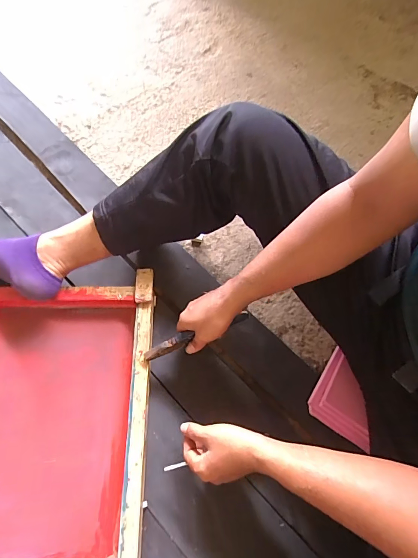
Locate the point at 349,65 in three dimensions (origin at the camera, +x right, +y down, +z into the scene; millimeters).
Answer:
(412, -626, 975)

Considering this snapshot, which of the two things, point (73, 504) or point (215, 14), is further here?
point (215, 14)

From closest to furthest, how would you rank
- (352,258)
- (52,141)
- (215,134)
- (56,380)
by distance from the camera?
(352,258), (215,134), (56,380), (52,141)

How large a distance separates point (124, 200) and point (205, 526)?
54.3 cm

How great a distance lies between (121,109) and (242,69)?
1.223ft

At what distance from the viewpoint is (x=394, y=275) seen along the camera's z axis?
17.62 inches

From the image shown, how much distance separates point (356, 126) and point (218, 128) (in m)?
0.565

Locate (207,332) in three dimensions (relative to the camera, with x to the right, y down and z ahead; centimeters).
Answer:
(-0.2, 8.4, 53.5)

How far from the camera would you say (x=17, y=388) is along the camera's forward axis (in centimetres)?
59.8

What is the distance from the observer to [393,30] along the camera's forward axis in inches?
41.86

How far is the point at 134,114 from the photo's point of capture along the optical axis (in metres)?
0.888

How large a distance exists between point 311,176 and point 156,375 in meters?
0.428

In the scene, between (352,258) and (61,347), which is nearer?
(352,258)

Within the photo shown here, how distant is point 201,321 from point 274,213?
0.216m

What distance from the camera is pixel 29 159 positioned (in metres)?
0.822

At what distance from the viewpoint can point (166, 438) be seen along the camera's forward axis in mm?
574

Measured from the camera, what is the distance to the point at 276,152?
1.688 feet

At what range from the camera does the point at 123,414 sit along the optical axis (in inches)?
23.22

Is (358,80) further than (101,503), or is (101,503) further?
(358,80)

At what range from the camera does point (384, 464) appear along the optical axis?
391 mm

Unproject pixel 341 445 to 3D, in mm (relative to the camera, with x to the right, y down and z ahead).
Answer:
(217, 270, 555)

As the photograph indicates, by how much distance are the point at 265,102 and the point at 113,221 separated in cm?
60.8

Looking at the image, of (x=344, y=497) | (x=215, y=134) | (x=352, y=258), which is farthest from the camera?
(x=215, y=134)
